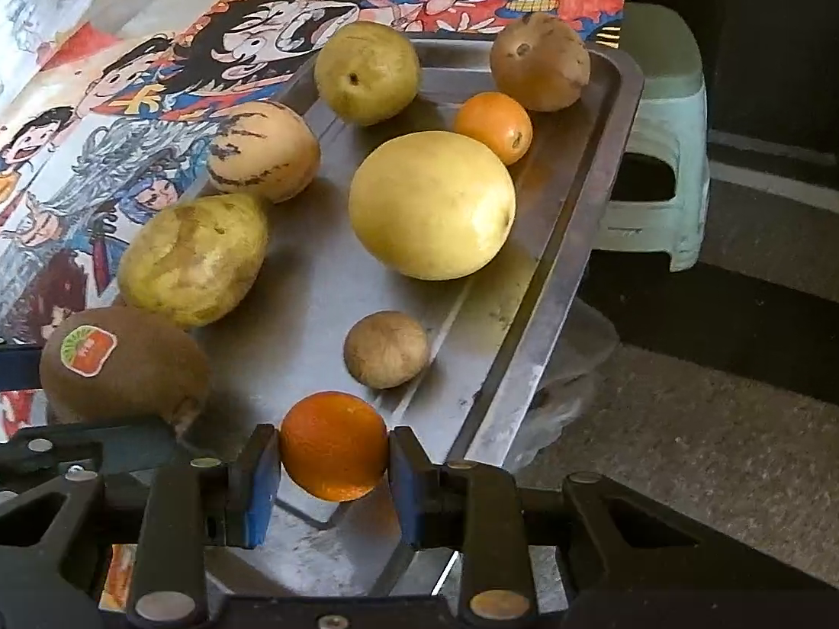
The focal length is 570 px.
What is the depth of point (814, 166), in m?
0.79
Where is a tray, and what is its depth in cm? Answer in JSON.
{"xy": [494, 324], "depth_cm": 20.0}
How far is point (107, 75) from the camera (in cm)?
47.9
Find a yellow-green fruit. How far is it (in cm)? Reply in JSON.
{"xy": [431, 200], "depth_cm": 18.5}
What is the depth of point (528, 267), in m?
0.21
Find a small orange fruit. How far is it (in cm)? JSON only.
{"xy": [333, 438], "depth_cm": 13.3}
